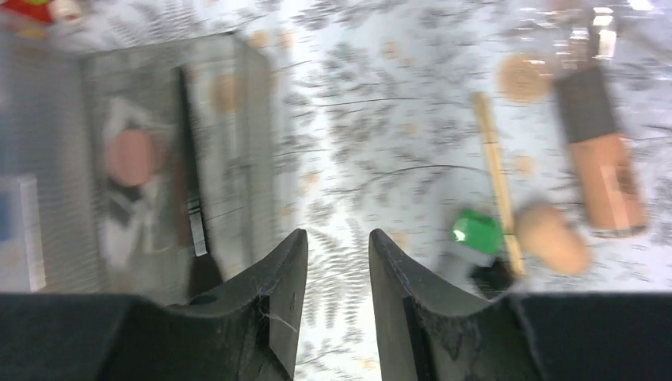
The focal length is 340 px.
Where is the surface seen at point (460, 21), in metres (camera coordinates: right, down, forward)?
(0.096, -0.137, 0.270)

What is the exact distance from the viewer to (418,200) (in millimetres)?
292

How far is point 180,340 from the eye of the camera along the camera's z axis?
0.130 ft

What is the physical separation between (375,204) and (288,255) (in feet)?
0.655

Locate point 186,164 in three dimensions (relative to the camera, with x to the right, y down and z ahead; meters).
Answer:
(-0.121, -0.024, 0.271)

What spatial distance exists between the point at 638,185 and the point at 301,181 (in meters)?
0.252

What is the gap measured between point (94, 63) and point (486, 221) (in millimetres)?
311

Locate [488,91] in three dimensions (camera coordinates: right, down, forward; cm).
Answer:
(11.8, -8.1, 26.9)

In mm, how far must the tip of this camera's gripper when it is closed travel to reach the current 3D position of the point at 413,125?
170

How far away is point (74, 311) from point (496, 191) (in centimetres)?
28.5

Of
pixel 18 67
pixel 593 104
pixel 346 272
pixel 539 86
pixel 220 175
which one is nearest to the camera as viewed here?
pixel 18 67

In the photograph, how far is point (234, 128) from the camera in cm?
33.4

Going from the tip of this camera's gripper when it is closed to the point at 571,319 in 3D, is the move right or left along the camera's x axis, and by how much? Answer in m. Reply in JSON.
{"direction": "right", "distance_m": 0.023}

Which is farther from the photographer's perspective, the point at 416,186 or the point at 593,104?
the point at 416,186

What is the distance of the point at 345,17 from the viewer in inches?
11.61

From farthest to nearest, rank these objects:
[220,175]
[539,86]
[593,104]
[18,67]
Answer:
[220,175]
[539,86]
[593,104]
[18,67]

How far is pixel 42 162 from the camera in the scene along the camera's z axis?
20.6 centimetres

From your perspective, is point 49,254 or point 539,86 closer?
point 49,254

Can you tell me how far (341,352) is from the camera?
1.062ft

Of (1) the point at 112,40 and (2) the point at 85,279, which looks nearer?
(2) the point at 85,279

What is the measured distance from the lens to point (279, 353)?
0.081 m

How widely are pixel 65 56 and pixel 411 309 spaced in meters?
0.277

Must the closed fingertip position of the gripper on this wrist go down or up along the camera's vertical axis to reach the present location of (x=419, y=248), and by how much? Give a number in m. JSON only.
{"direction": "down", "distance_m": 0.028}

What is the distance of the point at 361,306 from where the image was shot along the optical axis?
1.031 feet

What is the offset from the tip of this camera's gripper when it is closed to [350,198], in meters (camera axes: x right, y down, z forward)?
(0.011, -0.014, 0.158)

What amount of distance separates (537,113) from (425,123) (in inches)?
3.29

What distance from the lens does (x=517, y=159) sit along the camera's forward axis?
0.267 meters
